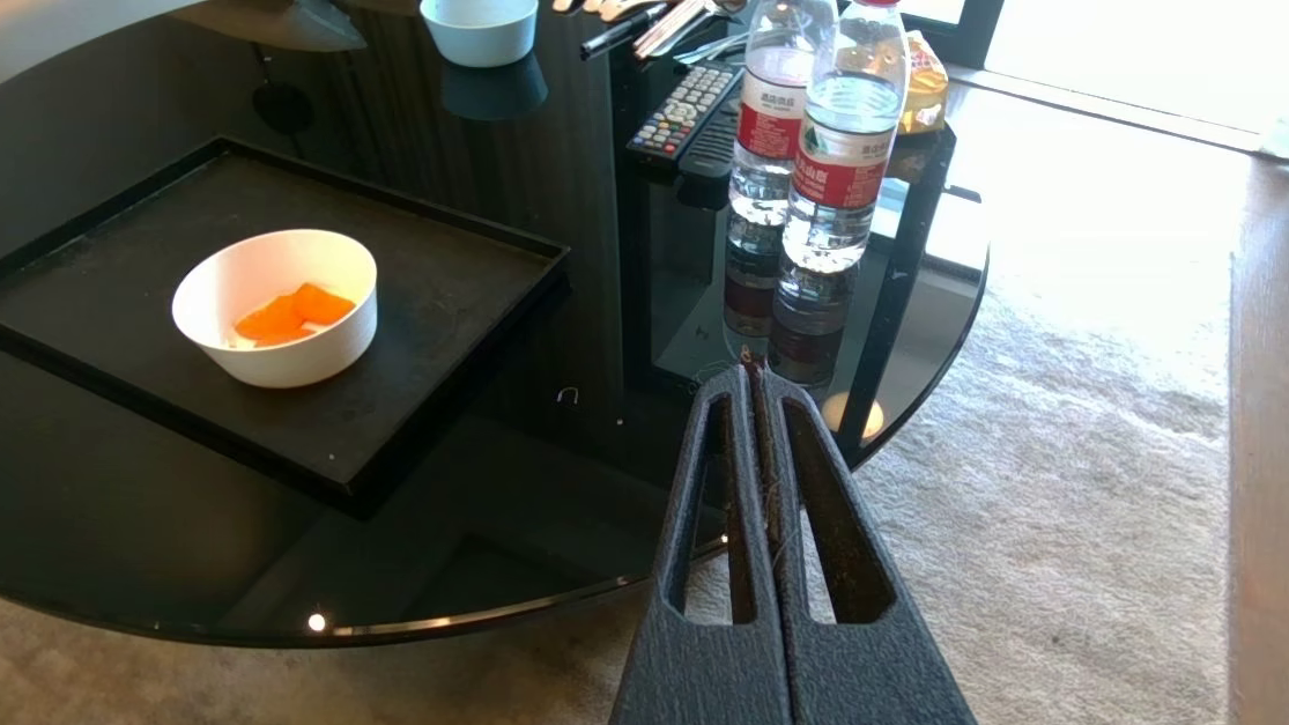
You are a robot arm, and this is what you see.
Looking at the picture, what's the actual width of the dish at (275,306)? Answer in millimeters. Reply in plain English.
My estimate is 124 millimeters.

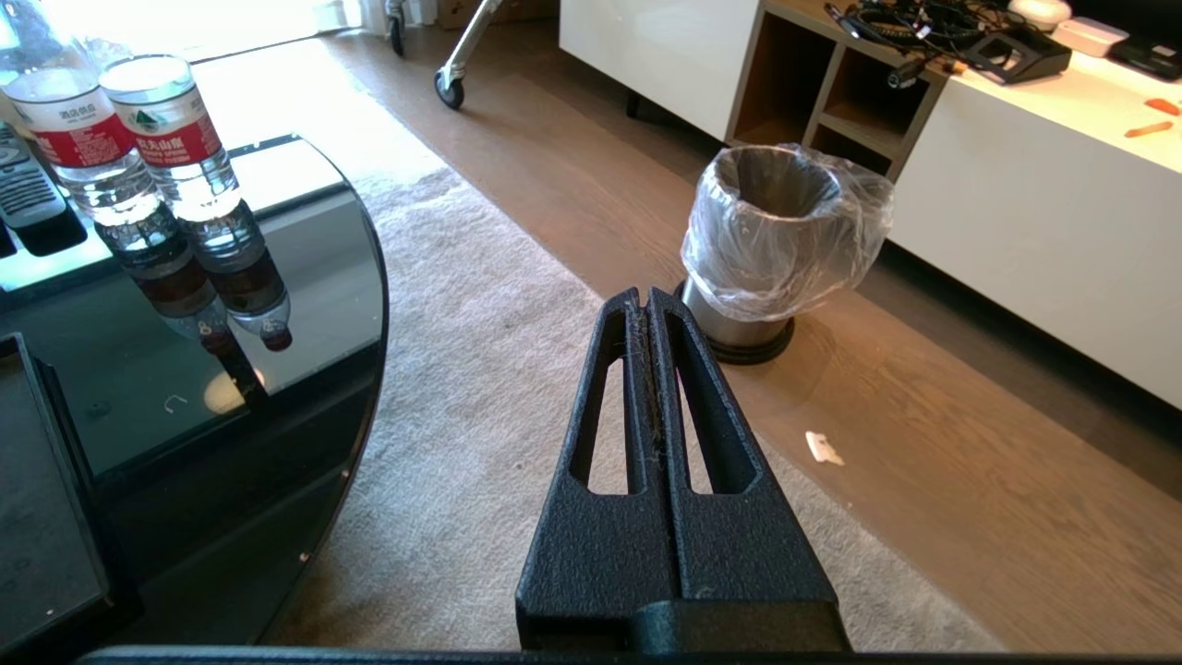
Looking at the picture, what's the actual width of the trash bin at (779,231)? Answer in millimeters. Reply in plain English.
My estimate is 265 millimeters.

